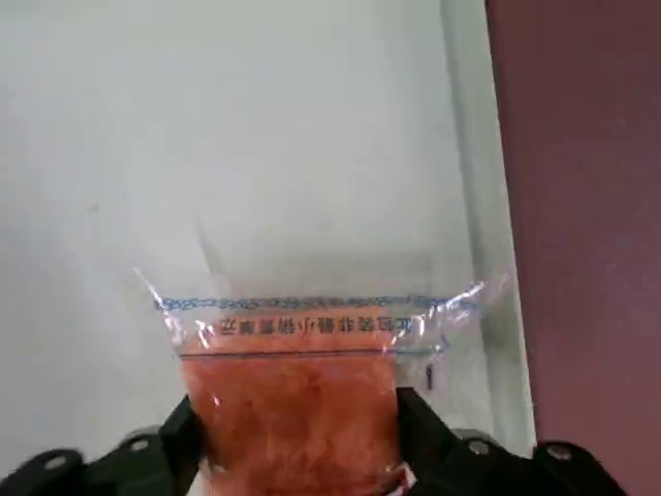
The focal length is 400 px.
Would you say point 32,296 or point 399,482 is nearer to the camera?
point 399,482

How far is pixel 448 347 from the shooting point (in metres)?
0.167

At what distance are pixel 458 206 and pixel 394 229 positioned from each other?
0.090 feet

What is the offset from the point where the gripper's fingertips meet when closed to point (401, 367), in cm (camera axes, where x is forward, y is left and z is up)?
(1.3, -3.8, 0.5)

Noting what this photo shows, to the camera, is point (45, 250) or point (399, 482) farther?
point (45, 250)

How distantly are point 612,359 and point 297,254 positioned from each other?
13.8 cm

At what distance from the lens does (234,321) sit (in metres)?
0.126

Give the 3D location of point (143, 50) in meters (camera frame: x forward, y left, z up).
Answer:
(0.161, 0.077, 0.081)

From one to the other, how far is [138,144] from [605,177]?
0.626ft

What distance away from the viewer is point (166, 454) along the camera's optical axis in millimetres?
99

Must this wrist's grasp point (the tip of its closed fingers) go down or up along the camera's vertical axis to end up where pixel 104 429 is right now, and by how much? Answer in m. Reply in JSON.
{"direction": "down", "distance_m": 0.025}

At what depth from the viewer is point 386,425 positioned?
12.2cm

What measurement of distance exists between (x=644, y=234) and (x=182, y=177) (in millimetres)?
190

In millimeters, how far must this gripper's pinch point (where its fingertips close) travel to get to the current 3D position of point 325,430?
37

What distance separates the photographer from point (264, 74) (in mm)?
161

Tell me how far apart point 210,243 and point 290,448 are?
0.288 ft

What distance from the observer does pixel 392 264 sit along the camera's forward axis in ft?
0.540

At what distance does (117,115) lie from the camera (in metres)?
0.164

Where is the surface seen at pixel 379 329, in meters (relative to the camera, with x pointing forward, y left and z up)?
(0.125, -0.015, -0.025)

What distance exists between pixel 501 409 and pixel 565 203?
0.090 meters

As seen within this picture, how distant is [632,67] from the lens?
156mm

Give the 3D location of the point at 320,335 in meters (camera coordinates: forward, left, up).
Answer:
(0.122, 0.003, -0.026)

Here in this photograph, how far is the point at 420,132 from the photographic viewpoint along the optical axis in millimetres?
160

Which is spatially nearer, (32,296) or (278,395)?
(278,395)

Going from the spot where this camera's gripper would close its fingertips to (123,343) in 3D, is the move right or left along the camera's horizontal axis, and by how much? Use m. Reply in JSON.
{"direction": "left", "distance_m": 0.082}
